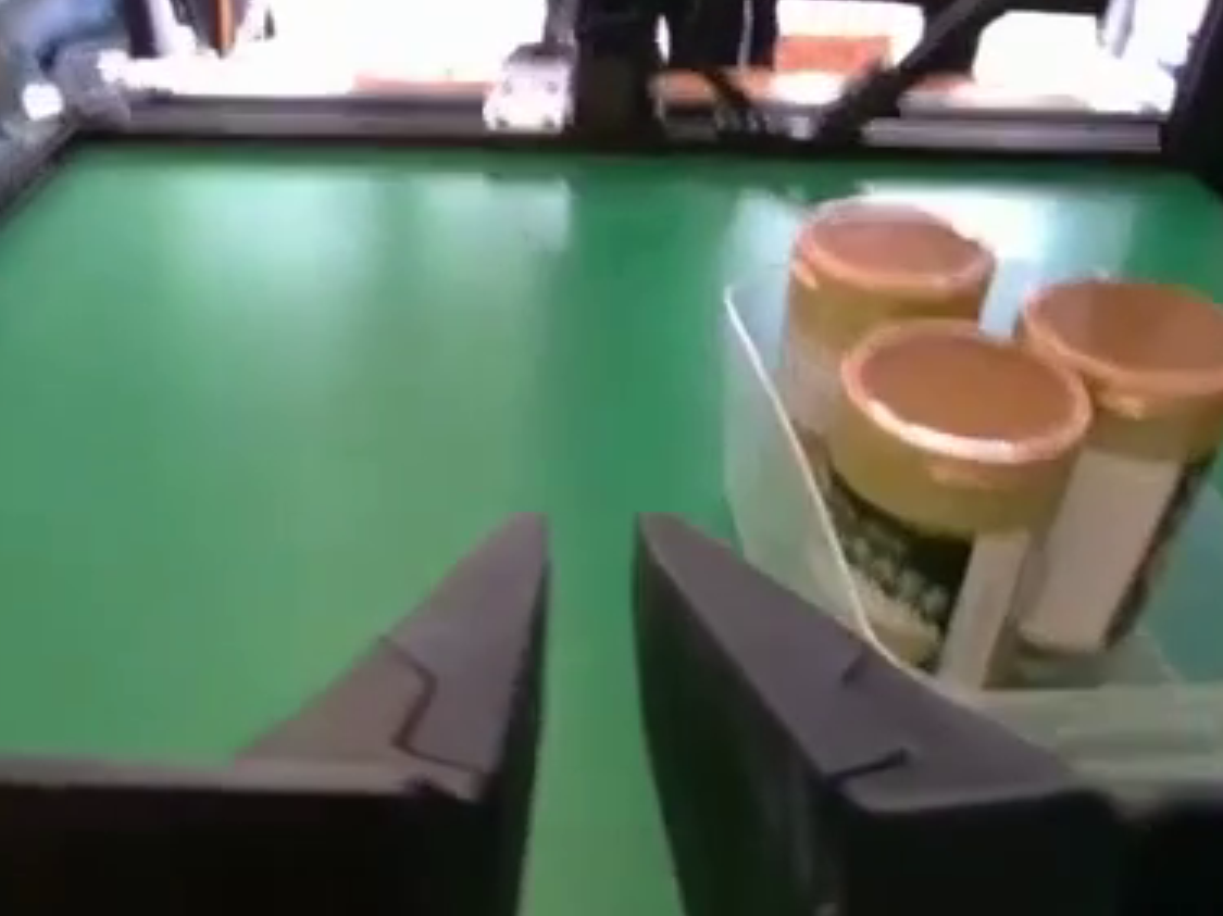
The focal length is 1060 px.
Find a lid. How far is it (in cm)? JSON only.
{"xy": [885, 249], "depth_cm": 31.4}
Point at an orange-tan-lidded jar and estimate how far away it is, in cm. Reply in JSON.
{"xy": [963, 415], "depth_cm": 25.3}
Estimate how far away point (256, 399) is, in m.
0.457
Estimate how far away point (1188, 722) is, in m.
0.227
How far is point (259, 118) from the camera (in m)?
0.700
